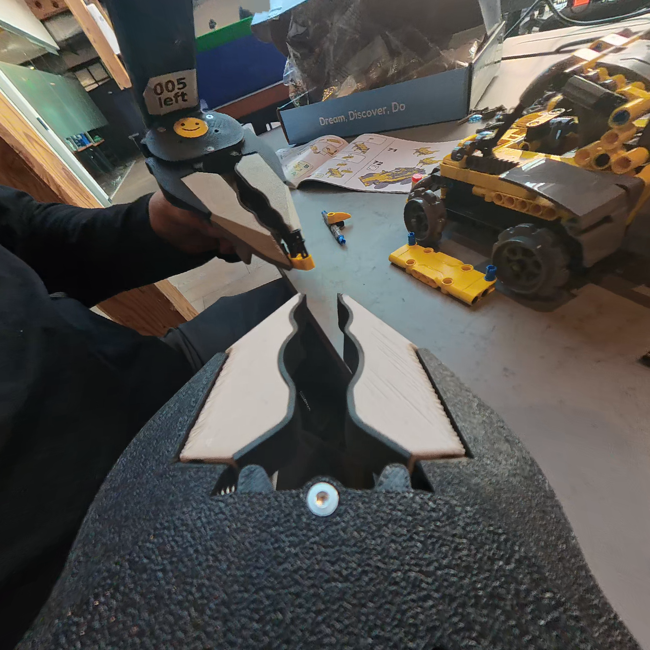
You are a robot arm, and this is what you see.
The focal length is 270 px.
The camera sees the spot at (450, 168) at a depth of one hundred eighty-seven millimetres.
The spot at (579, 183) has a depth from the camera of one hundred fourteen millimetres.
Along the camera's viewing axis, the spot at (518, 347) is one hundred thirty-seven millimetres out.
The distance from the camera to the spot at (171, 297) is nine hundred eighty-seven millimetres.
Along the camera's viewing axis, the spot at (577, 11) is one thousand five hundred seventeen millimetres out.
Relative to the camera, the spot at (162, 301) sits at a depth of nine hundred thirty-seven millimetres.
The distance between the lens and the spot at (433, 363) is ninety-one millimetres.
